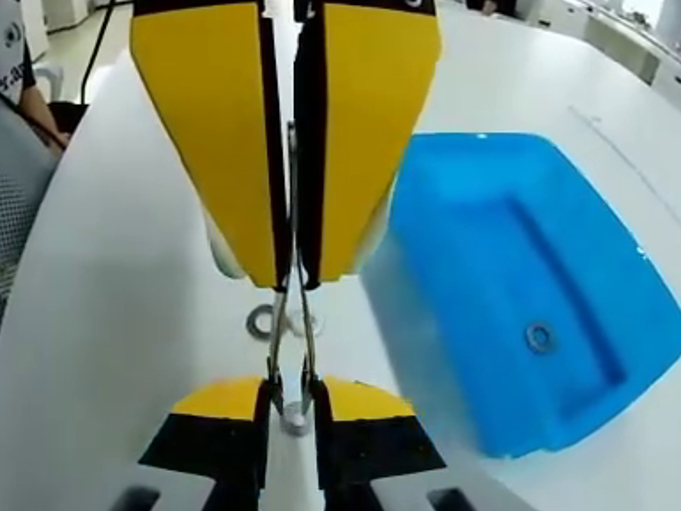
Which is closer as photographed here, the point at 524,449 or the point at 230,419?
the point at 230,419

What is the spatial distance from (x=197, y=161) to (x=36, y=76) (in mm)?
1053

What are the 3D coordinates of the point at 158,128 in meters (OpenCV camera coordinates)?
(-0.146, -0.101, 0.262)

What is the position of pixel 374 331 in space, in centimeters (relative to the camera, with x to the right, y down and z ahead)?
(1.6, 3.6, 17.5)

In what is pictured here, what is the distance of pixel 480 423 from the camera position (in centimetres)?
14.4

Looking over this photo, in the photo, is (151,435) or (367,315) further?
(367,315)

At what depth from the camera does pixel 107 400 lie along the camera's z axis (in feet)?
0.43

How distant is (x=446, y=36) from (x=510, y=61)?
4.46 inches

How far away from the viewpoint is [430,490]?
0.187 feet

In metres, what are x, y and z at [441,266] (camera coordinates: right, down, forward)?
(0.046, 0.006, 0.167)

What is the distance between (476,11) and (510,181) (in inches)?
81.39

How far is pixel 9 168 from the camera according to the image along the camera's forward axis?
0.591 ft

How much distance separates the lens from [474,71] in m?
0.42

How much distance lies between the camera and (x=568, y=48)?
66.2 cm

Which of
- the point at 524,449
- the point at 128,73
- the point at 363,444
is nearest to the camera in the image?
the point at 363,444

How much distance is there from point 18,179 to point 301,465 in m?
0.26

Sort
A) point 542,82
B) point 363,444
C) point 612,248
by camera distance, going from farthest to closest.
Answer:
point 542,82, point 612,248, point 363,444

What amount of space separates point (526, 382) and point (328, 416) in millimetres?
71

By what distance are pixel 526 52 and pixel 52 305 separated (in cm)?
74.1

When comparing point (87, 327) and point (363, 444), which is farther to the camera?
point (87, 327)

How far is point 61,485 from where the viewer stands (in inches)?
3.94

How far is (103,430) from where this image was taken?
0.12m

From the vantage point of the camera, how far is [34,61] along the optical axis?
6.682ft
